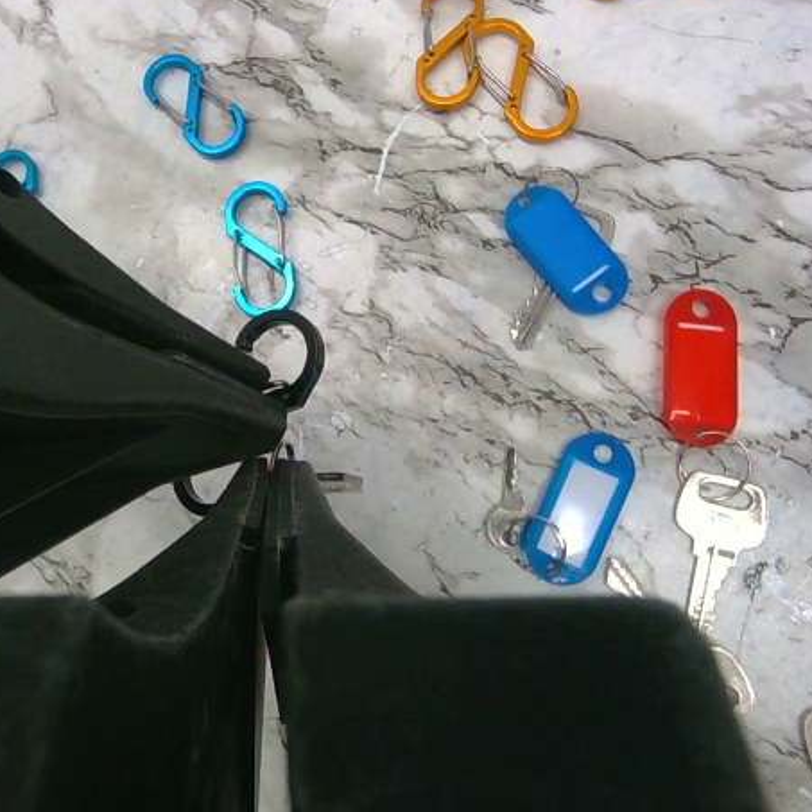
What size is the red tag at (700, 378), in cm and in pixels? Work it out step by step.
Real size ≈ 4.8 cm
Endpoints: (700, 289), (700, 445)
Size in the image = 445 - 289 = 156 px
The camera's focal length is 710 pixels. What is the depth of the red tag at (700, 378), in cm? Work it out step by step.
Depth = focal length · real size / size in the image = 710 · 4.8 / 156 = 21.8 cm
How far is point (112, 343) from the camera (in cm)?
10.6
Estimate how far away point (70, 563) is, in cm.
25.4
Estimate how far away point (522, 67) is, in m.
0.242
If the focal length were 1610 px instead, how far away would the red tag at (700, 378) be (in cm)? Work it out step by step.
Depth = focal length · real size / size in the image = 1610 · 4.8 / 156 = 49.5 cm
